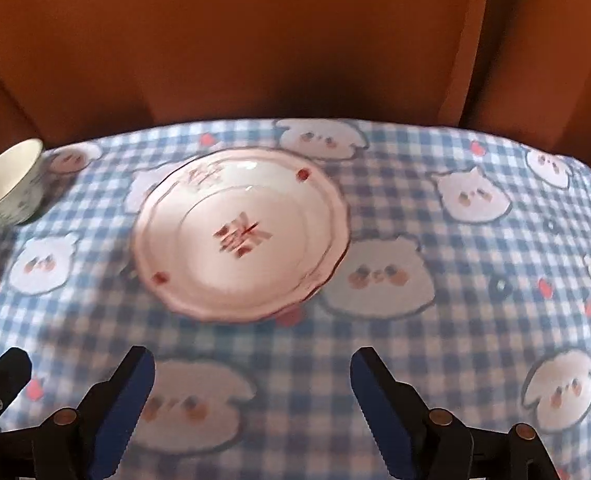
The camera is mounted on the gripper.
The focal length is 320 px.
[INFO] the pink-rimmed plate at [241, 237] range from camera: 10.7 inches
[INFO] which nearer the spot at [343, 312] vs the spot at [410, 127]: The spot at [343, 312]
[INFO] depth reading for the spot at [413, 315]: 9.4 inches
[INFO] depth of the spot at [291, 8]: 10.6 inches
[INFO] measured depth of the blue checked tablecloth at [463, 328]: 9.1 inches
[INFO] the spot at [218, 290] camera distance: 9.6 inches
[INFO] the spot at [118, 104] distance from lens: 13.8 inches
